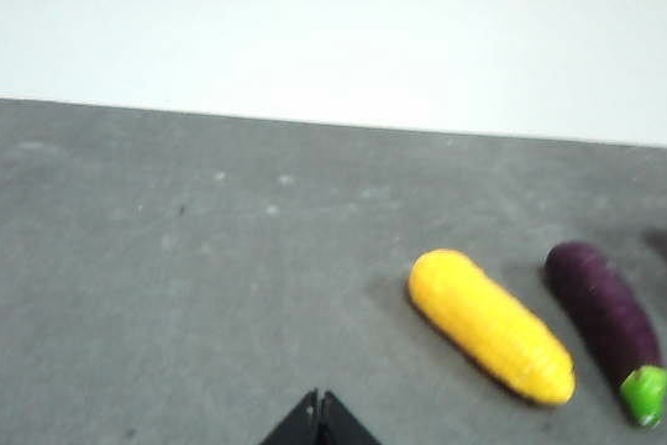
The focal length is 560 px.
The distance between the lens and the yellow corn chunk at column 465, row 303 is 34.4 cm.
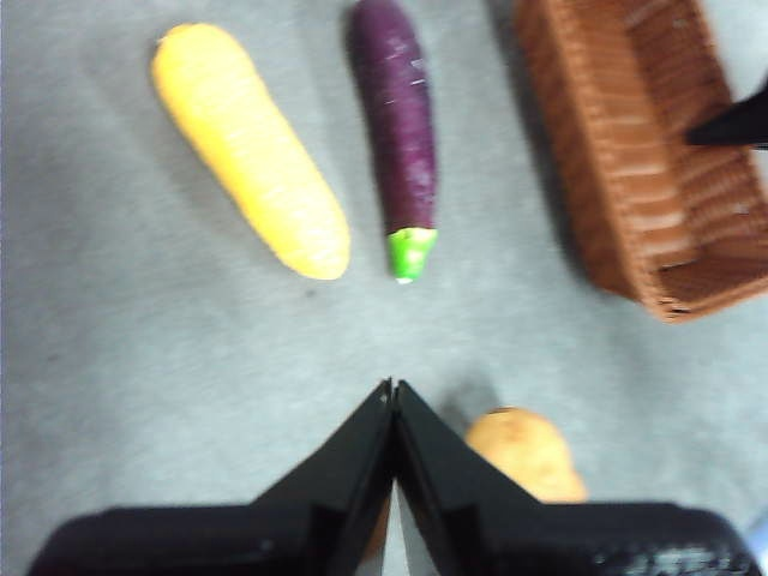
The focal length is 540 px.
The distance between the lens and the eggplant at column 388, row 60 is 30.7 cm.
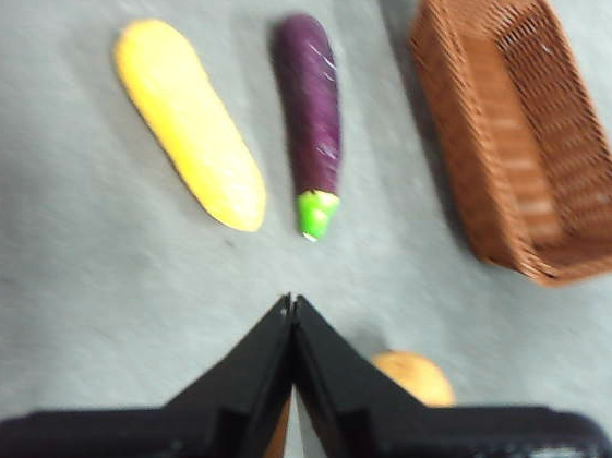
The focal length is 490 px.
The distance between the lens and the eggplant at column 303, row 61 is 34.3 cm.
